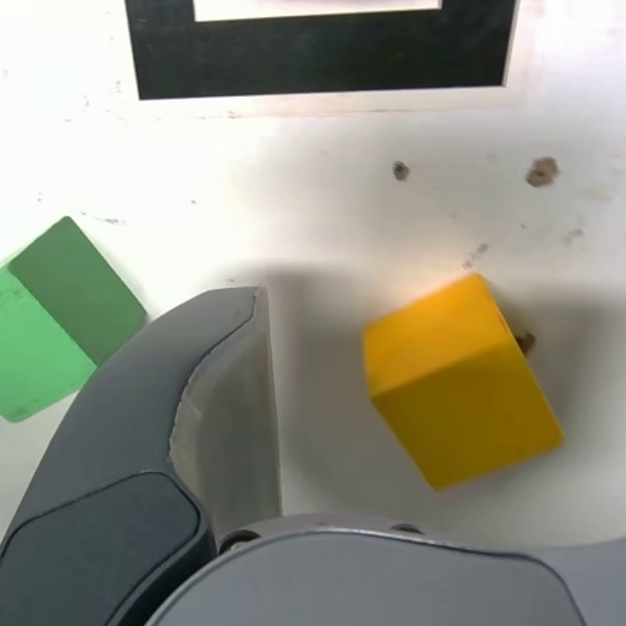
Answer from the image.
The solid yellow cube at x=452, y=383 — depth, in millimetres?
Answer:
approximately 145 mm
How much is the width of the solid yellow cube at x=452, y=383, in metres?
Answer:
approximately 0.038 m
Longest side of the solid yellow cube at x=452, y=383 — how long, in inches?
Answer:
approximately 2.1 in
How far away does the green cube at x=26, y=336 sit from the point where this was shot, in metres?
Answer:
approximately 0.154 m
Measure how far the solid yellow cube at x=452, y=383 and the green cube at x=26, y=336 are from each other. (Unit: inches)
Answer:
approximately 4.5 in
